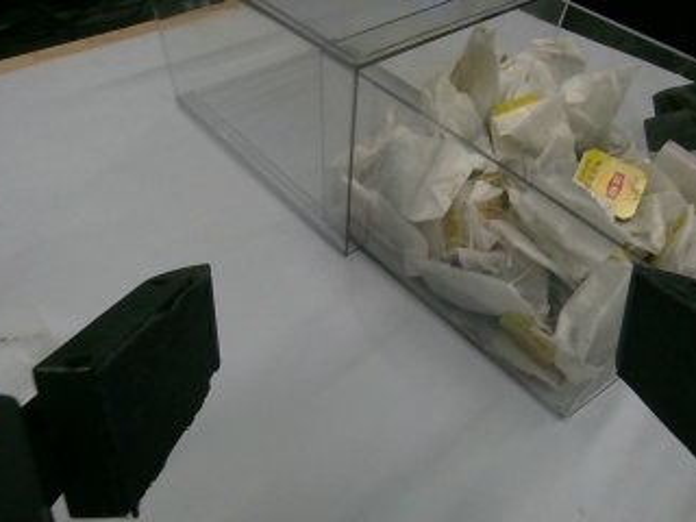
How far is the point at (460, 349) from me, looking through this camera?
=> 22.8 cm
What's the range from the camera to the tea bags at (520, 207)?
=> 19.0 cm
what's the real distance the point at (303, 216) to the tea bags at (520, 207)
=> 13.0 cm
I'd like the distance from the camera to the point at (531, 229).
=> 18.9 cm
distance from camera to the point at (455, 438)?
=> 20.0 cm
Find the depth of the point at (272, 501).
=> 18.4 cm
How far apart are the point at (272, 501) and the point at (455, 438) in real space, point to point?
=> 7.9 cm
